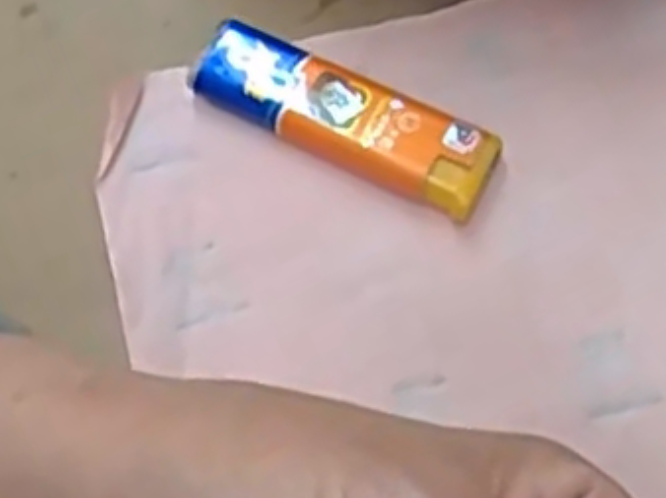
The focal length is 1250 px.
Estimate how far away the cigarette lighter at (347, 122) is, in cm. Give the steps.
Opposite edges: (203, 53), (489, 184)
Actual size ≈ 7.9 cm
Size in pixels = √((489 - 203)² + (184 - 53)²) = 315 px
Depth = focal length · actual size / size in pixels = 1250 · 7.9 / 315 = 31.3 cm
